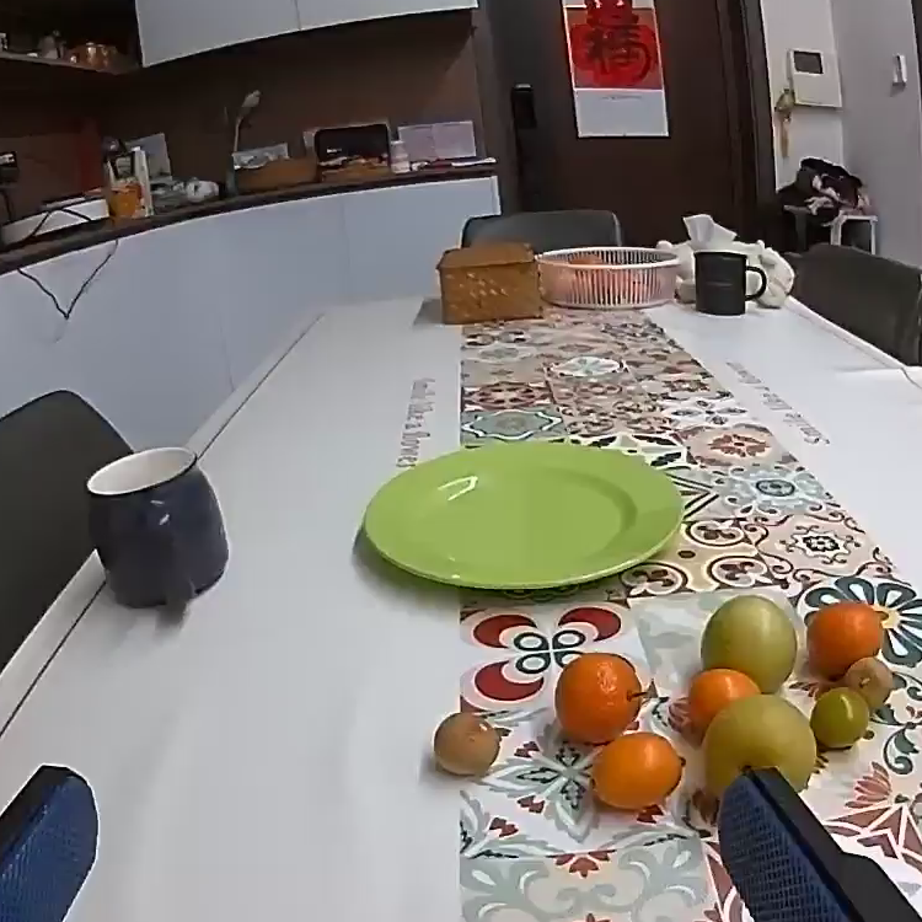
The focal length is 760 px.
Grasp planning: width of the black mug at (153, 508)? about 85 millimetres
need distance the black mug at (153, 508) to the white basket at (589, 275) about 919 millimetres
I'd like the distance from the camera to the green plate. about 528 millimetres
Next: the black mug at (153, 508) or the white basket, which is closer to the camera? the black mug
